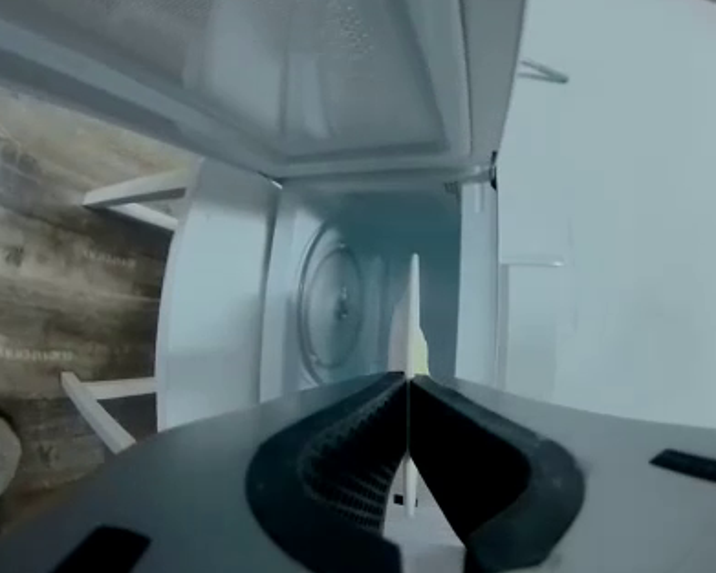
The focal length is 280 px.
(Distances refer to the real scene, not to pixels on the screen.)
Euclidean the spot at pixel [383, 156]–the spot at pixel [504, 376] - 46 centimeters
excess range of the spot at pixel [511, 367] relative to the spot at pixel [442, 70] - 38 centimeters
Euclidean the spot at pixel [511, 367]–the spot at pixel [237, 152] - 54 centimeters
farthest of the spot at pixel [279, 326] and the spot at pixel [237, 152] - the spot at pixel [279, 326]
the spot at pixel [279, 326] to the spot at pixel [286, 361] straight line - 4 centimeters
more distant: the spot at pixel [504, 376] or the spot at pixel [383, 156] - the spot at pixel [504, 376]
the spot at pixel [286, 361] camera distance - 30 centimeters
